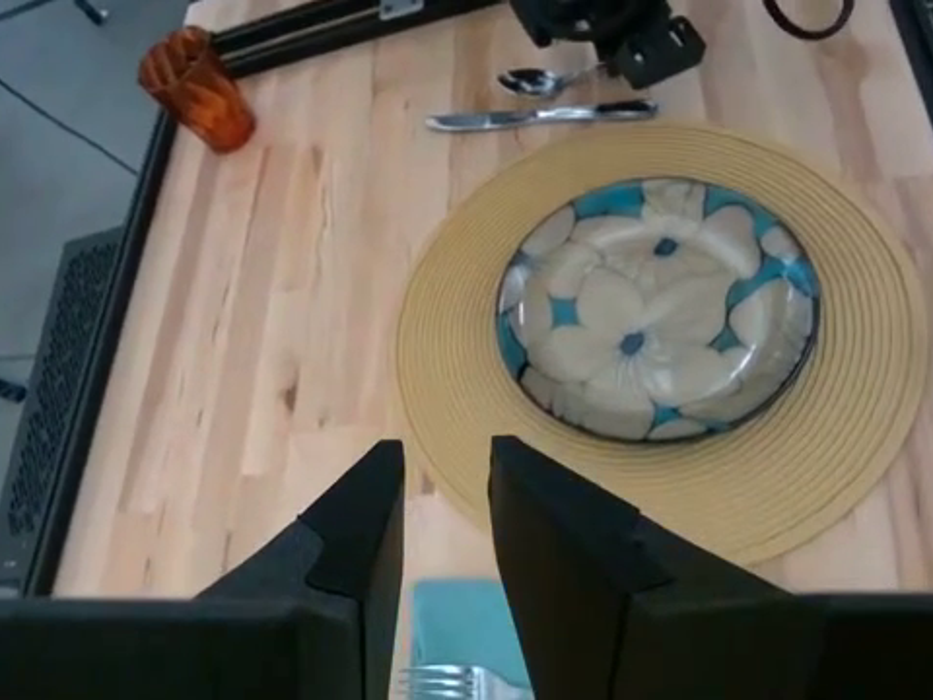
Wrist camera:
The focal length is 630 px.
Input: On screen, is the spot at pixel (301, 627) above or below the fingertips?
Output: below
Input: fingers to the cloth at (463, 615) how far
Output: 14.0 inches
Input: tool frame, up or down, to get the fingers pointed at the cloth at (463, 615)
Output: down
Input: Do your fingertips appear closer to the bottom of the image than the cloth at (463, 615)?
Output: no
